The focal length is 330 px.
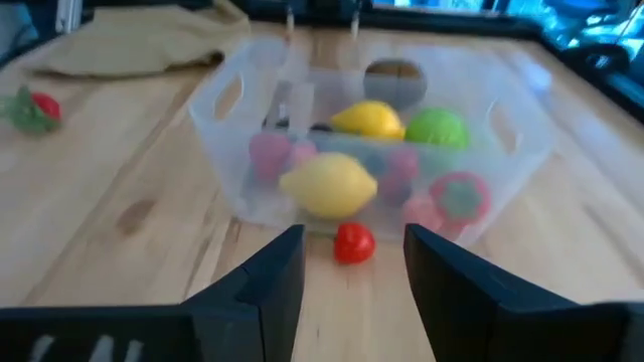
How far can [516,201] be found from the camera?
10.37 inches

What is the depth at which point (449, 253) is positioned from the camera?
0.266ft

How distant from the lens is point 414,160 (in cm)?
16.8

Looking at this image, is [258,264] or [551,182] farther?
[551,182]

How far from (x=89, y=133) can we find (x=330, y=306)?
263 mm

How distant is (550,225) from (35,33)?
646 mm

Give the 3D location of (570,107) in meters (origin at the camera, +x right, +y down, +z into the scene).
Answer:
(0.301, -0.094, 0.402)

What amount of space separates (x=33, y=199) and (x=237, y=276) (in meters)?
0.242

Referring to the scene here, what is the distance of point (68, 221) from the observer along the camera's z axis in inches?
8.43

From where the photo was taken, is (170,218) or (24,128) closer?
(170,218)

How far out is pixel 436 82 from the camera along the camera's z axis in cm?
42.6

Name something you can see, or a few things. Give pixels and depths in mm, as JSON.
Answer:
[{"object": "small red berry", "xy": [353, 242], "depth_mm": 196}]

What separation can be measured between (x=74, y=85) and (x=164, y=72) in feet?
0.299

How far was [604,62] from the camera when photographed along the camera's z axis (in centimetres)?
46.3

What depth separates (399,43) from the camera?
0.527m

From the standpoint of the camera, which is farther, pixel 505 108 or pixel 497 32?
pixel 497 32

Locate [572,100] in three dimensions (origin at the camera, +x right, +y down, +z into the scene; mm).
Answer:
(315, -107, 417)

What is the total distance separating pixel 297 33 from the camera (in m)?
0.528
